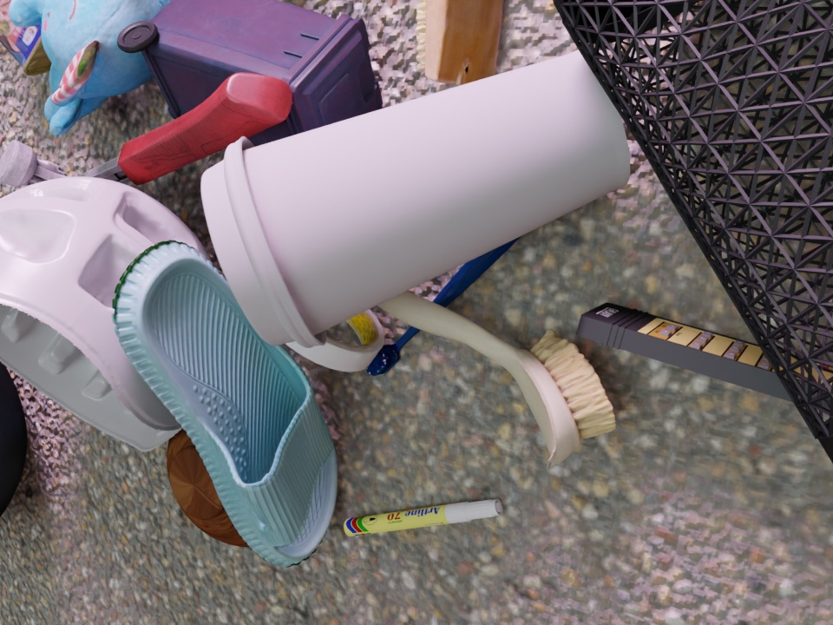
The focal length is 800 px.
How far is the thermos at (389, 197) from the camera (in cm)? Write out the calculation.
Opposite edges: (224, 270), (597, 78)
Actual size across the view ~ 24.5 cm
Size in the image = sqrt((597 - 224)**2 + (270 - 78)**2) = 420 px
Distance = focal length * actual size / size in the image = 800 * 24.5 / 420 = 46.7 cm
